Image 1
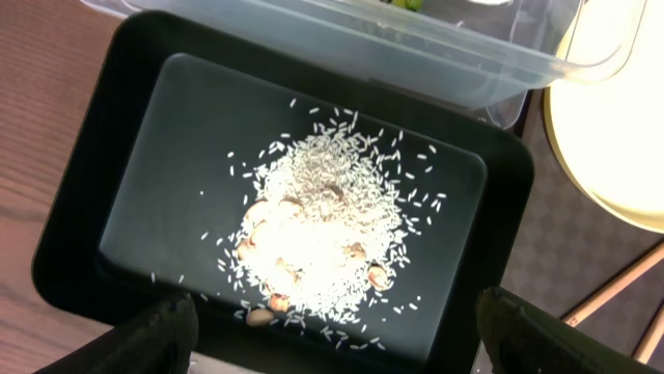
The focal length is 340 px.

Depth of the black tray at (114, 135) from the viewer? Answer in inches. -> ~8.6 inches
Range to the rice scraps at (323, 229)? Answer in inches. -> ~9.2 inches
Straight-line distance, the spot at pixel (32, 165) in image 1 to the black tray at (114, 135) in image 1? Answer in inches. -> ~2.9 inches
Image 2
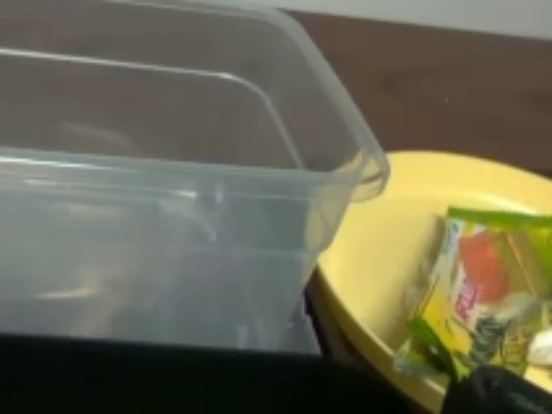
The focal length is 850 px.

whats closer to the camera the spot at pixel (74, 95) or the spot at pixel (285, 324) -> the spot at pixel (285, 324)
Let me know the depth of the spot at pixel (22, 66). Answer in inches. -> ~13.6 inches
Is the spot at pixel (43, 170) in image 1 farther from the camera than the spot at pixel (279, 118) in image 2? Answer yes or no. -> no
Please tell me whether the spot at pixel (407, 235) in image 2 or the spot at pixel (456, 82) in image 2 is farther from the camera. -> the spot at pixel (456, 82) in image 2
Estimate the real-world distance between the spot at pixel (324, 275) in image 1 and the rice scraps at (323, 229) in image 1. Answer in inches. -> ~1.3 inches
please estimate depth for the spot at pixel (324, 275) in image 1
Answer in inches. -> ~9.3 inches
